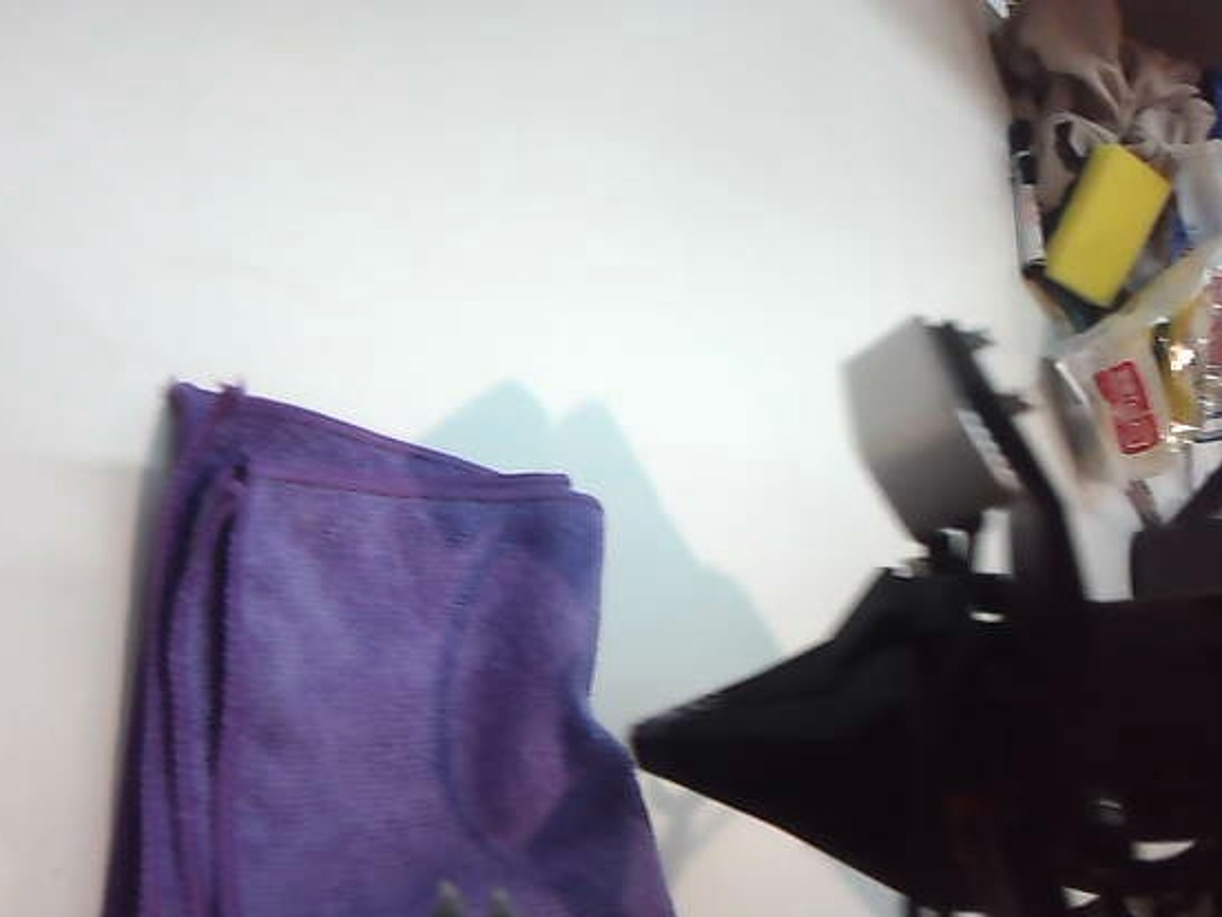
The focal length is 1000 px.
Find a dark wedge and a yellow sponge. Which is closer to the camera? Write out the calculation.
Dark wedge: at (645, 738), depth ~ 27.2 cm
Yellow sponge: at (1110, 222), depth ~ 78.0 cm
Comparison: 27.2 < 78.0
Closer to the camera: dark wedge
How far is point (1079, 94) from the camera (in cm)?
80.4
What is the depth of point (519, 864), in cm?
27.8
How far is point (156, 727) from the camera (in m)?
0.231
